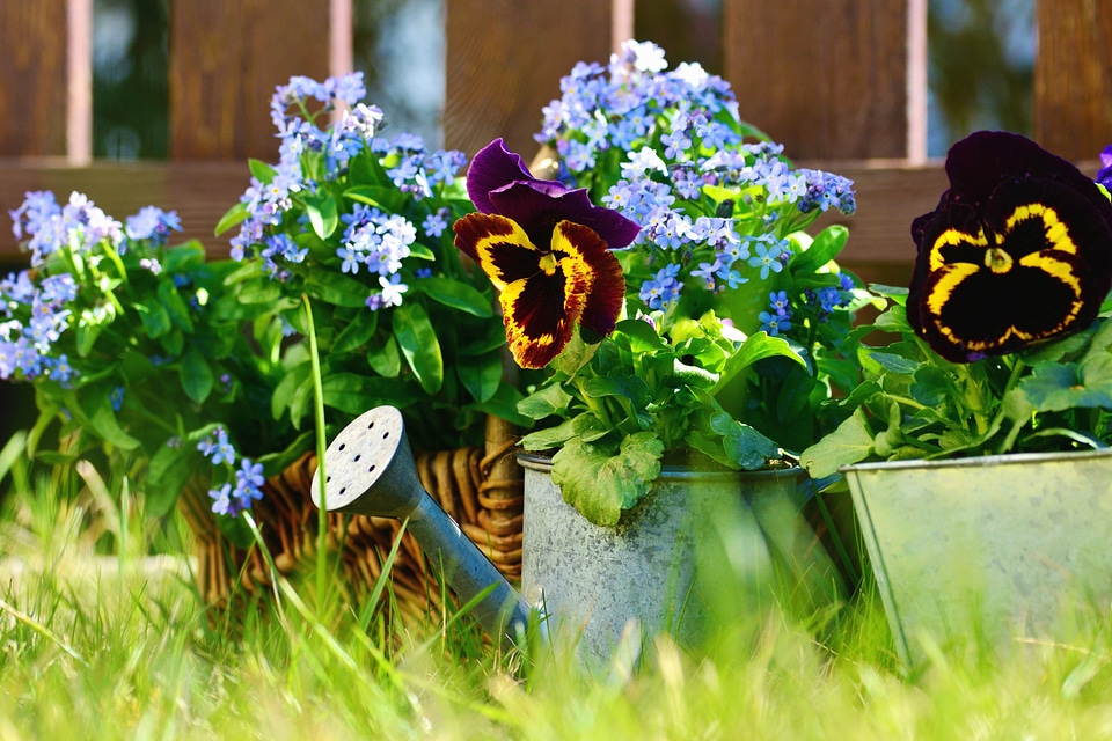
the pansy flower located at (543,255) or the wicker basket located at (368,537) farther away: The wicker basket
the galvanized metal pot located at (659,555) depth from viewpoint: 63 centimetres
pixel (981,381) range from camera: 59 centimetres
